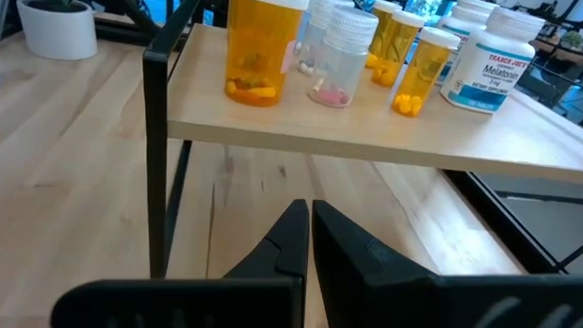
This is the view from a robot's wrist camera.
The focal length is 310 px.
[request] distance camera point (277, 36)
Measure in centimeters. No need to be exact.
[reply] Approximately 17 cm.
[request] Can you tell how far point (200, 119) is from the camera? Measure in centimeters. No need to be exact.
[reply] 17 cm from the camera.
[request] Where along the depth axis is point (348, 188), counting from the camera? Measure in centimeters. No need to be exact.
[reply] Around 39 cm.
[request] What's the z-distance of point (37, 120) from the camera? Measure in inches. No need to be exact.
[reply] It's 14 in away.
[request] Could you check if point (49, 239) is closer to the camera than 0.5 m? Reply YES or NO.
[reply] YES
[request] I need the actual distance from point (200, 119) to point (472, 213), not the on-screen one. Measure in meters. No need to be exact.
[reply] I get 0.39 m.
